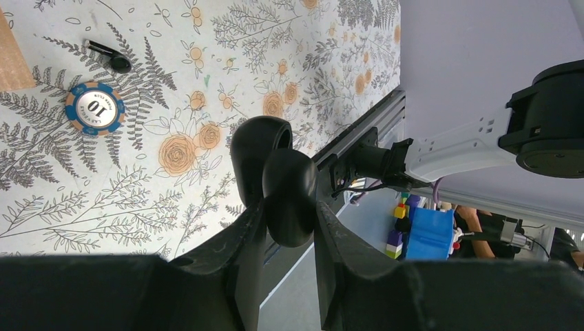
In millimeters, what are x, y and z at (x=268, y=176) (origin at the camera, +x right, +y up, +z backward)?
(-10, -3, -117)

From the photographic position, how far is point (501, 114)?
32.8cm

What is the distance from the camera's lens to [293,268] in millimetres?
493

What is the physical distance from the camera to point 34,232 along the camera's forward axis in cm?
20.8

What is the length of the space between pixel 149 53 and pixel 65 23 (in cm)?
5.9

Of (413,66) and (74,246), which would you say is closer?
(74,246)

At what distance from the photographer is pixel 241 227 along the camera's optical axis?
10.3cm

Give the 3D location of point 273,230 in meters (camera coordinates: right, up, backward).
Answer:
(-0.009, -0.027, -0.130)

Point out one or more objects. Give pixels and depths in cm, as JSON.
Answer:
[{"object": "blue poker chip", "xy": [95, 108], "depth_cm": 22.2}, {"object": "charging case", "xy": [290, 181], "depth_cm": 11.5}]

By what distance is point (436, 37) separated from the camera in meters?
0.69

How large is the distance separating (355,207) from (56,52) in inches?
22.74

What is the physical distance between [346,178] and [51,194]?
0.46 metres

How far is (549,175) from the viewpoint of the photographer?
0.30 m

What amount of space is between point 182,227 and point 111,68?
0.532 ft

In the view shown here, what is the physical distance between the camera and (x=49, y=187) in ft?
0.69

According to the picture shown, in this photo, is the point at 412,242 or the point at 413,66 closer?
the point at 413,66

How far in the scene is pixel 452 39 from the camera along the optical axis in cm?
67.7

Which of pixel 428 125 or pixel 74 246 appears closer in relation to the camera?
pixel 74 246
